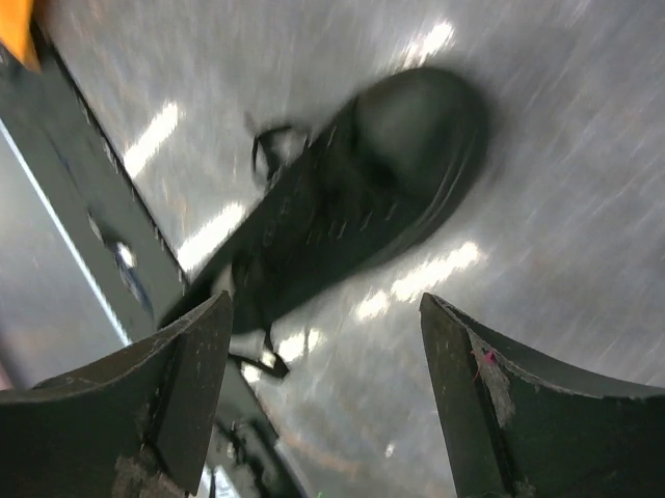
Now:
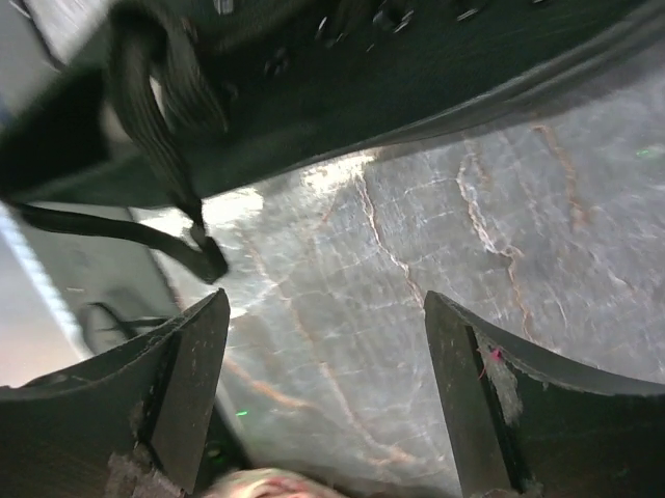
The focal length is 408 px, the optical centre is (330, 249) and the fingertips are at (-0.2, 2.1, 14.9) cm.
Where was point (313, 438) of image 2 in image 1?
out of view
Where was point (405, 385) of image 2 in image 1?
[418, 432]
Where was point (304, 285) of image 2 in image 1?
[338, 372]
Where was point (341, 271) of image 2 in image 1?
[357, 355]
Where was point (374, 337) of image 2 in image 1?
[388, 399]
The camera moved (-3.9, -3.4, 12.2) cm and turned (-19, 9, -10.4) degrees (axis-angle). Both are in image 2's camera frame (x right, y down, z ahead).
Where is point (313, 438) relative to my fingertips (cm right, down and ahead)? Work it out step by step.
In image 1: out of view, so can't triangulate
Depth by eye ≈ 25.0 cm
Right of the camera = (x - centre x) * depth / focal length = (313 - 330) * 25.0 / 408 = -1.0 cm
Down from the camera = (y - centre y) * depth / focal length = (438 - 249) * 25.0 / 408 = 11.6 cm
From the fingertips = (right, down, depth) - fingertips = (-1.0, 11.6, 25.0) - (-0.2, 2.1, 14.9) = (-0.8, 9.5, 10.1) cm
Between the fingers? no
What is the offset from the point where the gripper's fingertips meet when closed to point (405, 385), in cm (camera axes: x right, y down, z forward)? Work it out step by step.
In image 1: (418, 432)
Lens distortion: small
Without the rotation = (418, 432) rotated by (19, -9, 10.4) degrees = (328, 290)
Shift in y = 290 - 385 = -95 px
Pixels from centre = 290 - 249 = 41 px
Depth = (focal length * move down - pixels from centre * move ahead) / shift = (408 * (-3.4) - 41 * 12.2) / (-95) = (-1387.2 - 500.2) / (-95) = -1887.4 / (-95) = 19.9 cm
Right of the camera = (x - centre x) * depth / focal length = (405 - 330) * 19.9 / 408 = 3.7 cm
Down from the camera = (y - centre y) * depth / focal length = (385 - 249) * 19.9 / 408 = 6.6 cm
From the fingertips = (right, down, depth) - fingertips = (3.7, 6.6, 19.9) - (-0.2, 2.1, 14.9) = (3.9, 4.5, 5.0) cm
Between the fingers? no
